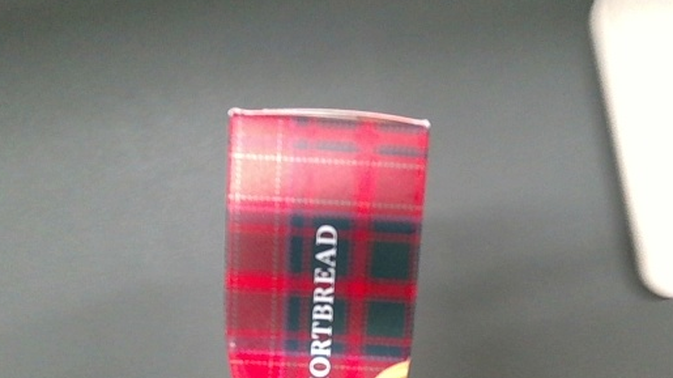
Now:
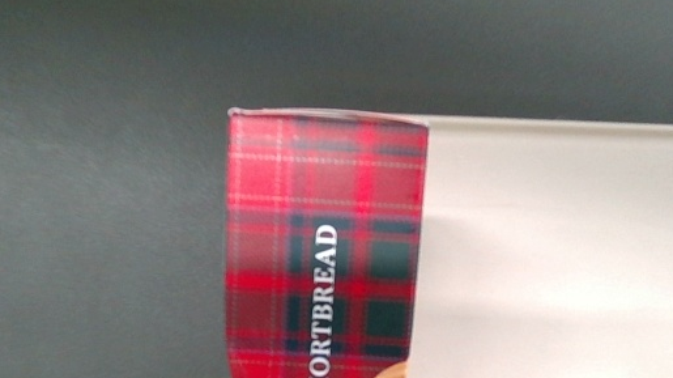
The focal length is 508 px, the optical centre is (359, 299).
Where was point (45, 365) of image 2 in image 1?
[490, 197]
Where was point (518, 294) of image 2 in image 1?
out of view
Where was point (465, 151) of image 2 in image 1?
out of view
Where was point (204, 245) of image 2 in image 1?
[574, 86]
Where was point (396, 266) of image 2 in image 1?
moved
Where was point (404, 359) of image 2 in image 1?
moved
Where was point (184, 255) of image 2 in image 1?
[563, 97]
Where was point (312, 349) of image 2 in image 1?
moved
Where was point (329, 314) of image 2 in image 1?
moved
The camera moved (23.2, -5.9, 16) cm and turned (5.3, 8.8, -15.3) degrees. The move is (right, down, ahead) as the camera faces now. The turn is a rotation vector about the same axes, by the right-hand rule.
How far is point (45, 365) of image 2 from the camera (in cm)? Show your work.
In image 1: (490, 197)
Lens distortion: small
Without the rotation = (490, 197) rotated by (-5.3, -8.8, 15.3) degrees = (424, 273)
Disparity in x = 424 − 45 = 379 px
Pixels from centre = 424 − 359 = 65 px
Depth = (focal length × move right − pixels from centre × move ahead) ÷ disparity = (508 × 23.2 − 65 × 16) ÷ 379 = (11785.6 − 1040) ÷ 379 = 10745.6 ÷ 379 = 28.4 cm
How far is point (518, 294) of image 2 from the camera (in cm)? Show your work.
In image 1: out of view, so can't triangulate
Depth by eye ≈ 31.5 cm
